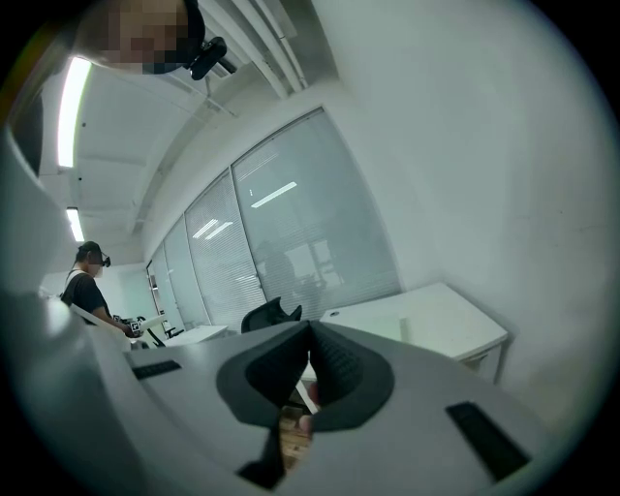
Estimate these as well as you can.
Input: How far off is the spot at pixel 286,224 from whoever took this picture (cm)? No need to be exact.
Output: 108 centimetres
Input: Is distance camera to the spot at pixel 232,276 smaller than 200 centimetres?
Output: yes
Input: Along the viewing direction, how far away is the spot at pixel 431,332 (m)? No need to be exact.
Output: 0.39 metres
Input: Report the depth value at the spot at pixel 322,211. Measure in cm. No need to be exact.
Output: 98 centimetres
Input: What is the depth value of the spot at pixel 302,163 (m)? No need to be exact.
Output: 1.02 metres
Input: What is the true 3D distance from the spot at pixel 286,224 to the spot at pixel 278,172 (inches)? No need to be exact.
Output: 17 inches
